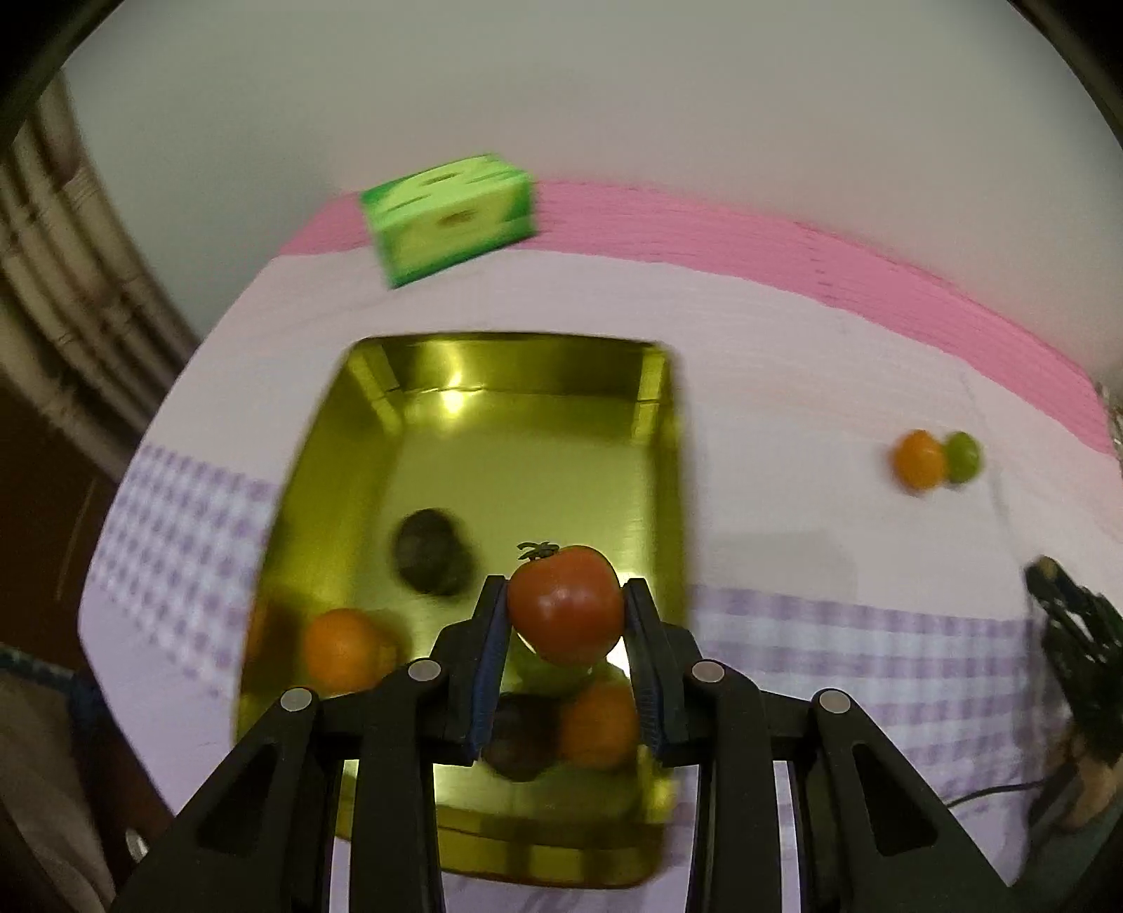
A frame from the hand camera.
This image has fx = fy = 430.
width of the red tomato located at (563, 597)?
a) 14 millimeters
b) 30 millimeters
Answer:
b
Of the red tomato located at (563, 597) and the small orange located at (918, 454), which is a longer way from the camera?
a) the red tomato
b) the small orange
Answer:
b
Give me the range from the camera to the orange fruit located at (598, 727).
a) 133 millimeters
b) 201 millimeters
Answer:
a
